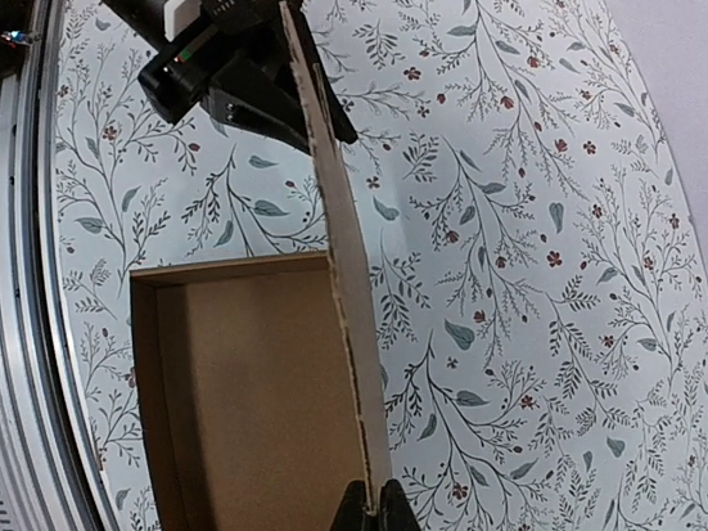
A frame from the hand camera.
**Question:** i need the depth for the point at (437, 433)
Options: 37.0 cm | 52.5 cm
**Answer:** 37.0 cm

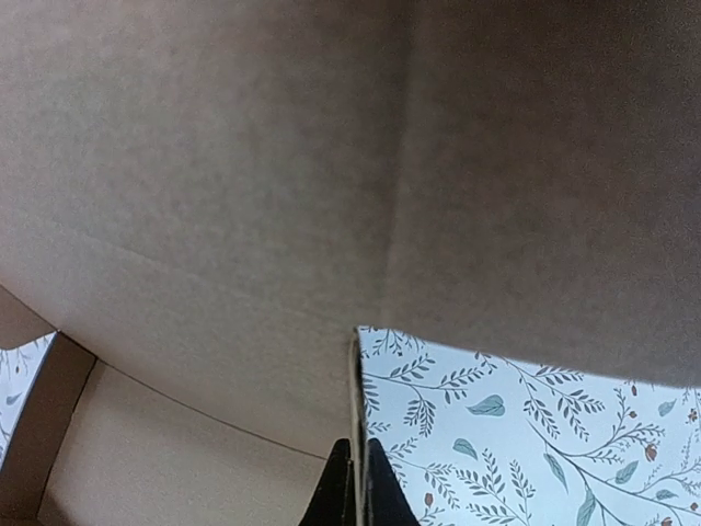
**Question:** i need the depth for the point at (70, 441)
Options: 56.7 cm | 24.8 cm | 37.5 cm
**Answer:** 24.8 cm

